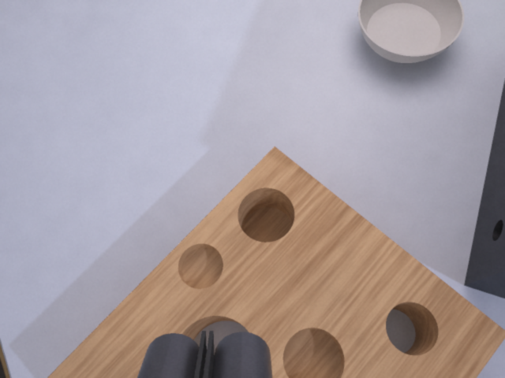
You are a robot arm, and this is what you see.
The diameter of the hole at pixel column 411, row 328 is 0.029 m.
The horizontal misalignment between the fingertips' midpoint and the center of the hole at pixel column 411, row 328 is 0.093 m.
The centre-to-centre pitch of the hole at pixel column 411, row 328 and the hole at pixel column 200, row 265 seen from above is 0.127 m.
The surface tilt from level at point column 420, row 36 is 0 deg.
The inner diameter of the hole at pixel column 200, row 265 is 0.028 m.
